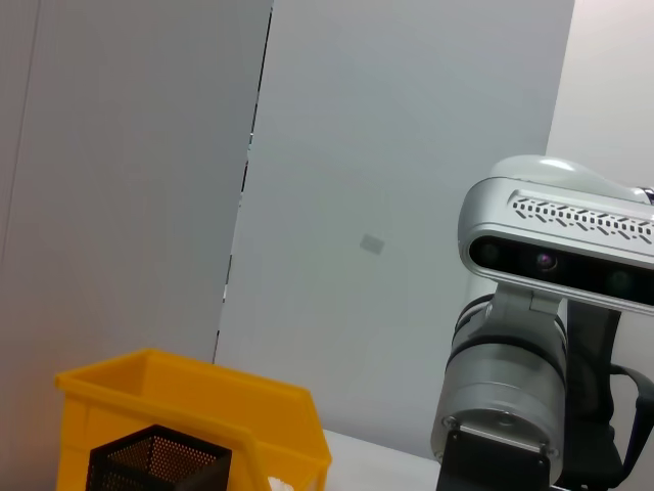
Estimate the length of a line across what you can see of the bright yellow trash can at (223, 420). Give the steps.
True span ≈ 22.3 cm
Endpoints: (63, 420), (318, 420)
Span in pixels = 318 - 63 = 255 px
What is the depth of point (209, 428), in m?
0.474
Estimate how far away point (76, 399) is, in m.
0.519
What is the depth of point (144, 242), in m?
0.685
